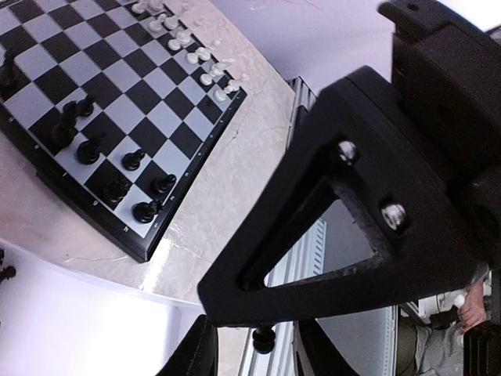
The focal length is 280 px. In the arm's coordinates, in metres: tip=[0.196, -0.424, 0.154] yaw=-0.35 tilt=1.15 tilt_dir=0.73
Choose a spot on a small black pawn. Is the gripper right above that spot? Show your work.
Small black pawn: at (131, 162)
Going straight down, the gripper lands at: (119, 316)
Error right in the image ≈ -0.018 m, after correcting for the viewing angle (in raw pixels, the point is right of the landing spot)
Error up in the image ≈ 0.120 m
Image right, in the arm's axes = (cos(yaw), sin(yaw)) = (cos(-0.35), sin(-0.35)) = (0.939, -0.343)
Image up, in the arm's axes = (-sin(yaw), cos(yaw)) = (0.343, 0.939)
Move = error right × image right + error up × image up = -0.018 × (0.939, -0.343) + 0.120 × (0.343, 0.939) = (0.024, 0.119) m
Target = tip + move = (0.196, -0.424) + (0.024, 0.119) = (0.220, -0.305) m
Distance to move = √(0.024² + 0.119²) = 0.121 m
Lined up (within 0.02 m)? 0.121 ≥ 0.02, so no
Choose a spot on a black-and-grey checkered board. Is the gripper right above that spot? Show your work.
Black-and-grey checkered board: at (79, 47)
Going straight down, the gripper lands at: (119, 316)
Error right in the image ≈ -0.105 m
Error up in the image ≈ 0.217 m
Image right, in the arm's axes = (cos(yaw), sin(yaw)) = (cos(-0.35), sin(-0.35)) = (0.939, -0.343)
Image up, in the arm's axes = (-sin(yaw), cos(yaw)) = (0.343, 0.939)
Move = error right × image right + error up × image up = -0.105 × (0.939, -0.343) + 0.217 × (0.343, 0.939) = (-0.024, 0.240) m
Target = tip + move = (0.196, -0.424) + (-0.024, 0.240) = (0.172, -0.184) m
Distance to move = √((-0.024)² + 0.240²) = 0.241 m
Lined up (within 0.02 m)? 0.241 ≥ 0.02, so no
